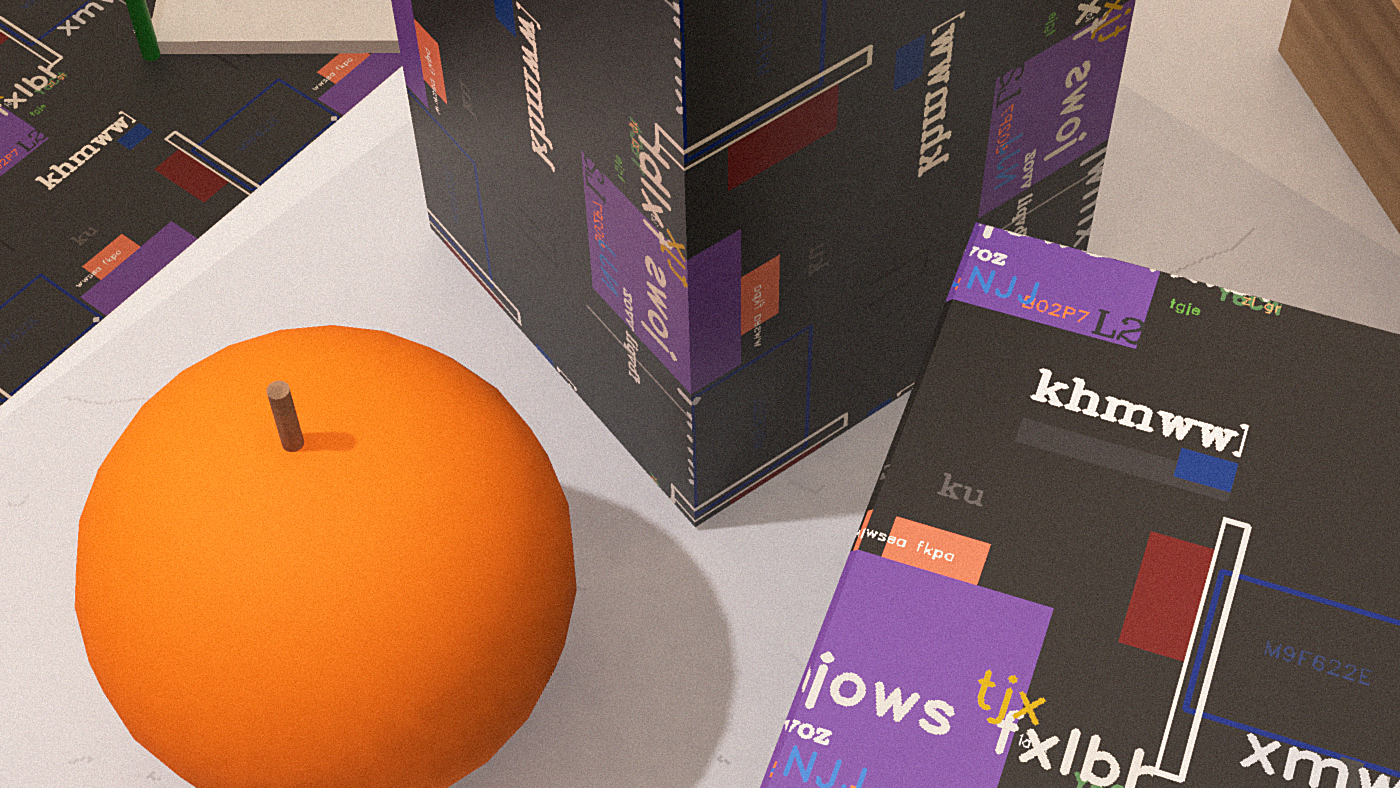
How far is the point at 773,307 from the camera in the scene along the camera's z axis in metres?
0.28

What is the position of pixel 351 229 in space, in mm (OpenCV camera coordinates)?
(-53, -25, 343)

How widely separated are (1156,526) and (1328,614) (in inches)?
0.74

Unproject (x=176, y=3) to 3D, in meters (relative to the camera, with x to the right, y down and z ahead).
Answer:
(-0.365, -0.272, 1.580)

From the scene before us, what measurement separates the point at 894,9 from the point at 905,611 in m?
0.07

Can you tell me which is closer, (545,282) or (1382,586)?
(1382,586)

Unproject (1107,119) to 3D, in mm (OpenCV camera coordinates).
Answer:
(55, -37, 304)

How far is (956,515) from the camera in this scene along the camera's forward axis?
23.2 cm

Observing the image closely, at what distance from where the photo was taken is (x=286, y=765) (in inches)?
9.97

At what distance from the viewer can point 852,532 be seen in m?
0.31

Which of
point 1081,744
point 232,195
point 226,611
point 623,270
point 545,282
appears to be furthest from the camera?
point 232,195

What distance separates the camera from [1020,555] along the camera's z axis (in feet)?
0.75

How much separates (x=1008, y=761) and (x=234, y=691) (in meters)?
0.09

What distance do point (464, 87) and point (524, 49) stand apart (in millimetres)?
27

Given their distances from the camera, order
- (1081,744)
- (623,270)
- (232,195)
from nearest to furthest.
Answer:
(1081,744) < (623,270) < (232,195)

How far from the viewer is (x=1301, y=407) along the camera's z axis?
0.784 feet

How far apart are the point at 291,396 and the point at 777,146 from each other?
0.202 feet

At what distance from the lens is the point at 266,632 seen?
9.70 inches

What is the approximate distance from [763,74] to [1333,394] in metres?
0.07

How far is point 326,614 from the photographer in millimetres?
246

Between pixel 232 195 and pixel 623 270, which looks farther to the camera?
pixel 232 195

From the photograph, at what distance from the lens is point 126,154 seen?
1.52m

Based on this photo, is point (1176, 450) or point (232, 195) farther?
point (232, 195)
